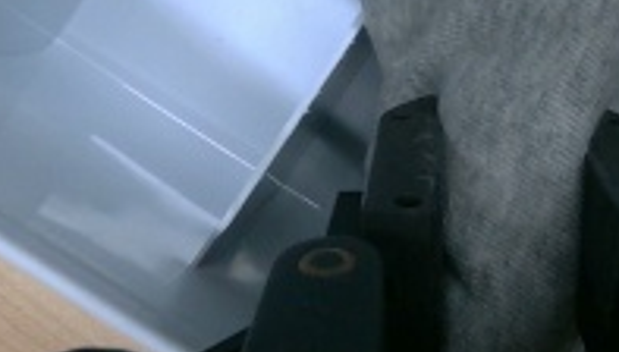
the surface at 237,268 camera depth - 5.0 inches
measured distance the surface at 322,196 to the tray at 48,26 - 2.8 inches
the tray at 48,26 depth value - 6.3 inches
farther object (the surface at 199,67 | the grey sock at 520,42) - the surface at 199,67
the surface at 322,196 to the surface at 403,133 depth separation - 2.8 inches
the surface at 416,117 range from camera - 3.7 inches
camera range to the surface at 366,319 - 2.5 inches
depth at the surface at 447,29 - 3.7 inches
